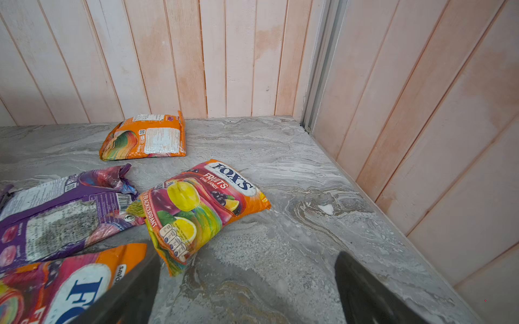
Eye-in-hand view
To start with the rightmost of the two items in the image, which should the arm pick up, the orange packet near (148, 135) or the purple packet near (56, 217)? Answer in JSON. Answer: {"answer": "the orange packet"}
If this photo were cropped to just its left half, would most of the purple packet near (56, 217) survive the crop? Answer in JSON. Answer: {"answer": "yes"}
To make the orange packet near (148, 135) as far from the camera as the purple packet near (56, 217), which way would the orange packet near (148, 135) need to move, toward the camera or away from the camera? Answer in JSON. Answer: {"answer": "toward the camera"}
If the purple packet near (56, 217) and the orange packet near (148, 135) were towed in a line straight toward the camera, would the purple packet near (56, 217) be in front? Answer in JSON. Answer: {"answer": "yes"}
Turning the photo 90 degrees so its right edge becomes the bottom, would the orange packet near (148, 135) be above or below the gripper? Answer in JSON. Answer: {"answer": "above"}
